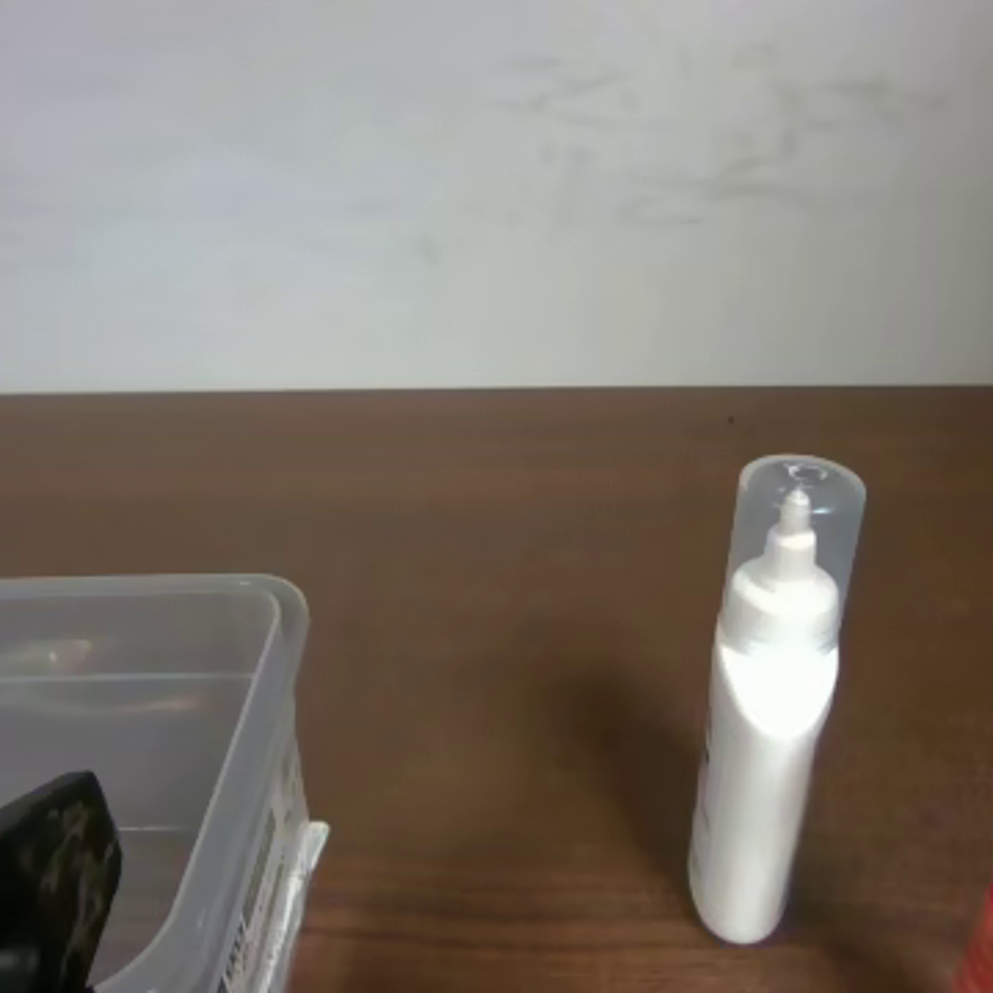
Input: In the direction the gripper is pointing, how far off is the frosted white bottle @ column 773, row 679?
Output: 0.108 meters.
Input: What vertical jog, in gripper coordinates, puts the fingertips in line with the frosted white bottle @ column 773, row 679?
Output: 0.061 meters down.
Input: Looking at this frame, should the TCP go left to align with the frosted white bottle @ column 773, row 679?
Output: No.
